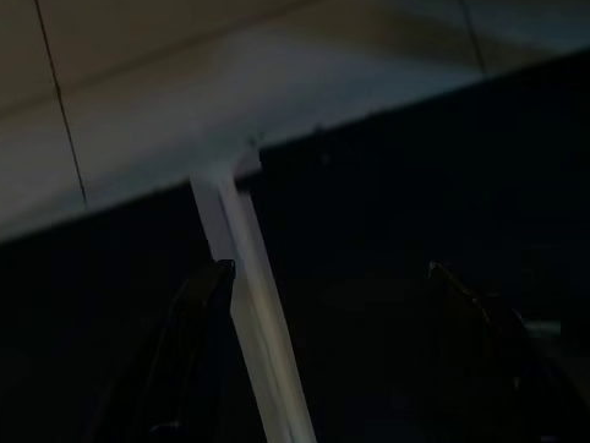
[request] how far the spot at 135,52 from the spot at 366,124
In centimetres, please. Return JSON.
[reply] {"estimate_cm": 36.8}
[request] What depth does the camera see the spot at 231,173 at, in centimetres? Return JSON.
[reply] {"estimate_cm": 70.4}
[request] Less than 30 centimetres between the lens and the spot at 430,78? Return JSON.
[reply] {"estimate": false}
